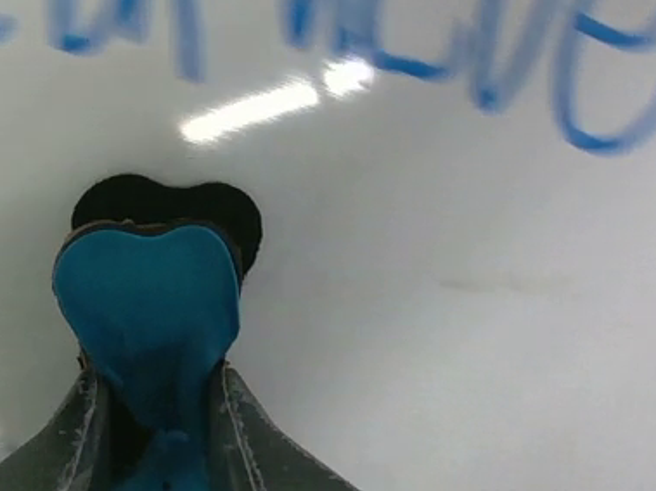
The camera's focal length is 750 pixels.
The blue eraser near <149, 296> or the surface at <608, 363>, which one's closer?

The blue eraser near <149, 296> is the nearer one.

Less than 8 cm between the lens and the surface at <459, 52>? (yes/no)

No.

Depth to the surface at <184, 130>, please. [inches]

I'd say 6 in.

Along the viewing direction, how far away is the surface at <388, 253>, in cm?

Around 16 cm.

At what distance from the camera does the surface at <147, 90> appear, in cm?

Around 14 cm.

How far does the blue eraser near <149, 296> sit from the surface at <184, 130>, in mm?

Around 36 mm.

